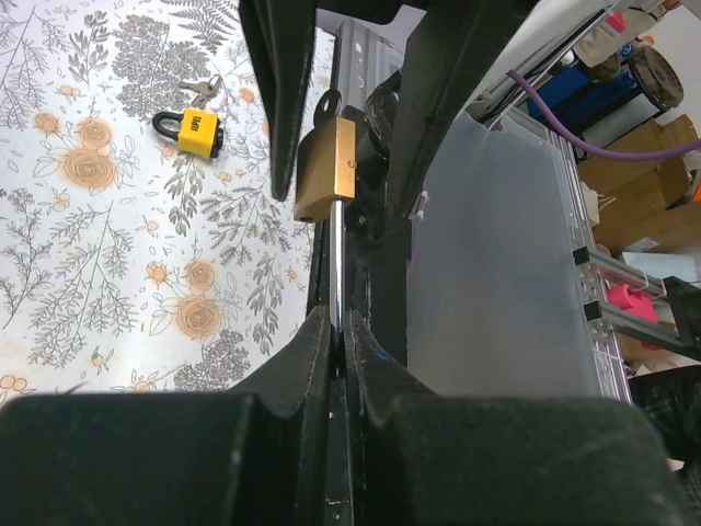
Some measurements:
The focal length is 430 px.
What's the z-distance of the point at (135, 264) from the camera? Report lengths in cm.
Answer: Depth: 38.6 cm.
Tell me the distance from the camera to the point at (675, 255). Report lengths in cm.
Answer: 186.8 cm, roughly.
Along the viewing direction, how far away is the point at (194, 77)? Report lengths in cm.
Answer: 49.8 cm.
